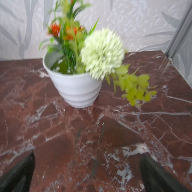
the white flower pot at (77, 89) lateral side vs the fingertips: left
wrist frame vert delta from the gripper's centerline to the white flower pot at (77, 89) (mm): up 7
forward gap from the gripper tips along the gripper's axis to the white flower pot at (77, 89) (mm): 125
